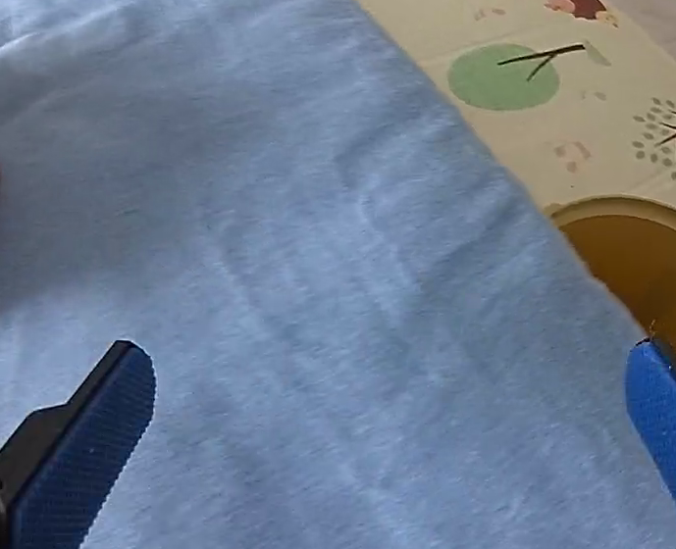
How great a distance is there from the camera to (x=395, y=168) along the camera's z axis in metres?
0.19

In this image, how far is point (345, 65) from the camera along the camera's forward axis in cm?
22.2

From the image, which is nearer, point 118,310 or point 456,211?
point 118,310

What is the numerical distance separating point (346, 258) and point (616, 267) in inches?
19.00

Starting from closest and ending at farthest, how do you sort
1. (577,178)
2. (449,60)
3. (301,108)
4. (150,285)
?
(150,285)
(301,108)
(577,178)
(449,60)

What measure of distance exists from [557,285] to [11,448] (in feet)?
0.49

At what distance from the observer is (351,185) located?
0.618 ft

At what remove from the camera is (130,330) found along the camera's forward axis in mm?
158

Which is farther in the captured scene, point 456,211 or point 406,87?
point 406,87

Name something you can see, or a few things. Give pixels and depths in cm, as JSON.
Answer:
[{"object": "blue bed", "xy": [211, 133], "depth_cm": 19.8}]

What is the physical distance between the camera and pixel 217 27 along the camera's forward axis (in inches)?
9.04

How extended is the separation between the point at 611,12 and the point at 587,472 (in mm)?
1226

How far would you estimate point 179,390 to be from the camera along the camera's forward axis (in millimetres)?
149

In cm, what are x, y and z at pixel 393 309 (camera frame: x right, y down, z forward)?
(1.5, 1.0, 16.5)

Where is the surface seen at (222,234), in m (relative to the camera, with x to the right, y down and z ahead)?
(-0.034, -0.011, 0.176)

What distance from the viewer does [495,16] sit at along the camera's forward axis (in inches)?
41.14

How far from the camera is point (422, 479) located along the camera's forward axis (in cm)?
14.0
